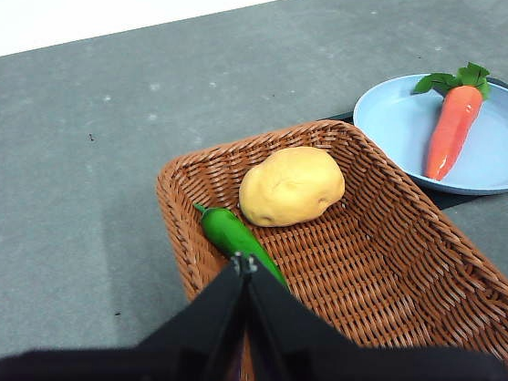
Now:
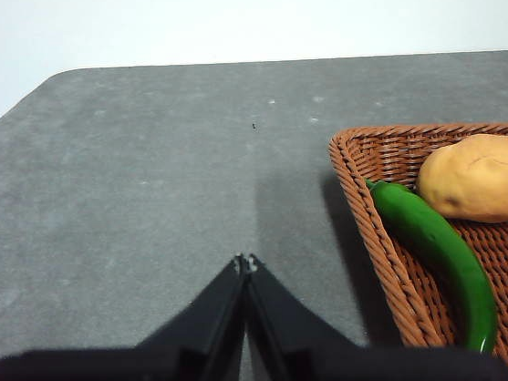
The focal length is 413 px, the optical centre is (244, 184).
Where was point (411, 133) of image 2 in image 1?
[230, 152]
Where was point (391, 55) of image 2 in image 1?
[223, 10]
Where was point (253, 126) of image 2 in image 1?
[90, 137]
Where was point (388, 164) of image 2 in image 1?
[216, 182]
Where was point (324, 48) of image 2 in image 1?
[153, 14]
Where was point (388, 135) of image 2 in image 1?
[210, 158]
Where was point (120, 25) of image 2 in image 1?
out of view
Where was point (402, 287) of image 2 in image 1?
hidden
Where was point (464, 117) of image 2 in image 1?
[288, 88]
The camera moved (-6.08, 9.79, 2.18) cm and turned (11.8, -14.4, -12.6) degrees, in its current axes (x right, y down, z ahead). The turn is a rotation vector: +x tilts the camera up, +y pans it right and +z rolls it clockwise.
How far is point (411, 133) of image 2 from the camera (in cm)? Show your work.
Match in image 1: (230, 152)
Lens distortion: small
Without the rotation = (230, 152) rotated by (-11.8, 14.4, 12.6) degrees = (333, 247)
Shift in y = 247 - 133 = 114 px
Pixels from centre = 247 - 184 = 63 px
Depth = (focal length * move down - pixels from centre * move ahead) / shift = (413 * 9.79 - 63 * 2.18) / 114 = (4043.27 - 137.34) / 114 = 3905.93 / 114 = 34.3 cm
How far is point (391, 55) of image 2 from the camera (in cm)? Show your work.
Match in image 1: (223, 10)
Lens distortion: small
Without the rotation = (223, 10) rotated by (-11.8, 14.4, 12.6) degrees = (354, 111)
Shift in y = 111 - 55 = 56 px
Pixels from centre = 111 - 184 = -73 px
Depth = (focal length * move down - pixels from centre * move ahead) / shift = (413 * 9.79 - (-73) * 2.18) / 56 = (4043.27 - (-159.14)) / 56 = 4202.41 / 56 = 75.0 cm
